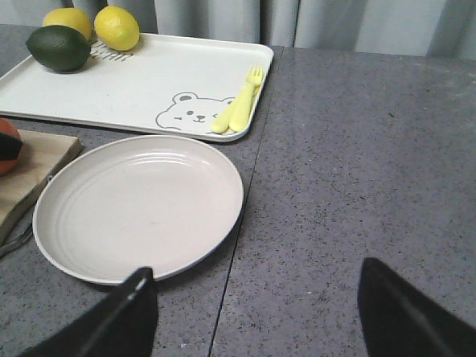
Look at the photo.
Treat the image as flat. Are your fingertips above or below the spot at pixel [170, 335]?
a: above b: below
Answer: a
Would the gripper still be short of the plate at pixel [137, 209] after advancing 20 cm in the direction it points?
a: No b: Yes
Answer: b
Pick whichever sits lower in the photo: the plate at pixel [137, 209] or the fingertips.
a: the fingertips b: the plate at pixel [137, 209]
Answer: a
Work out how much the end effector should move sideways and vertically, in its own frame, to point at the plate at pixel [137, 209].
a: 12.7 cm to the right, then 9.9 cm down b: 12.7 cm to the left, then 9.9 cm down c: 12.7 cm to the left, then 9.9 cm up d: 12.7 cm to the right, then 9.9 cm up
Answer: b
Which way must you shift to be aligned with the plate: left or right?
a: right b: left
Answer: b
